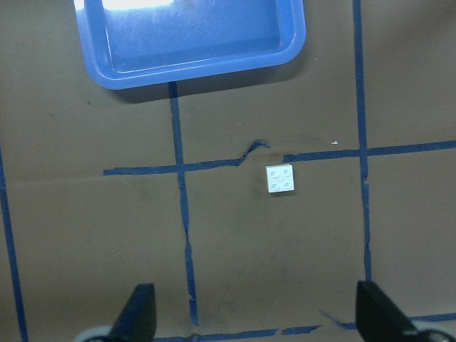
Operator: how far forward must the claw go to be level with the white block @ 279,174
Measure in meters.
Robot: 0.261
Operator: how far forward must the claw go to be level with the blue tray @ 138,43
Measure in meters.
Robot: 0.283
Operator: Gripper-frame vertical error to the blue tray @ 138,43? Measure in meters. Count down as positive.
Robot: -0.190
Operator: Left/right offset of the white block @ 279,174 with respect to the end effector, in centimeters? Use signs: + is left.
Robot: -5.0
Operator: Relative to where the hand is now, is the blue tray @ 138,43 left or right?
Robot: left
